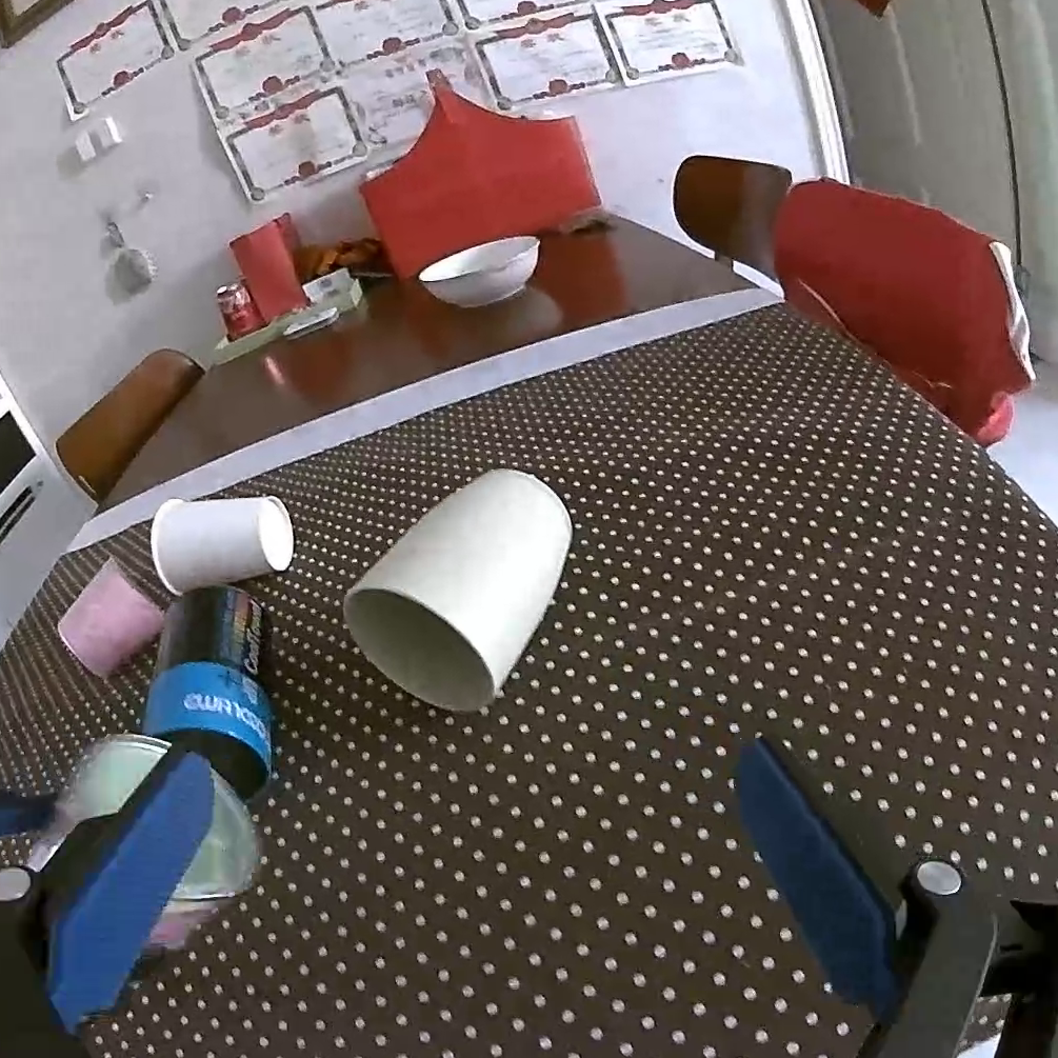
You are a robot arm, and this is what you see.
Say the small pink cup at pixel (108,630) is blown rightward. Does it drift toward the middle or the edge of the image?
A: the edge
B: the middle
B
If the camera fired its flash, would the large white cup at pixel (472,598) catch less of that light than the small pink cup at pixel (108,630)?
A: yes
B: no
B
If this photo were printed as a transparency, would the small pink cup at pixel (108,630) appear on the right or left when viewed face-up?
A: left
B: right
A
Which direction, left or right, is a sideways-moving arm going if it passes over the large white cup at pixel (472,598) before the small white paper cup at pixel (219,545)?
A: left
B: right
A
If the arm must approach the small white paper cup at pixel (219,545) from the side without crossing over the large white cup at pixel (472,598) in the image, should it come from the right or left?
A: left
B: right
A
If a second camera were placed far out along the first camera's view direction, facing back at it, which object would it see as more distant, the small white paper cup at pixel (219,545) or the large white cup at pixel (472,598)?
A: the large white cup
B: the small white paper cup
A
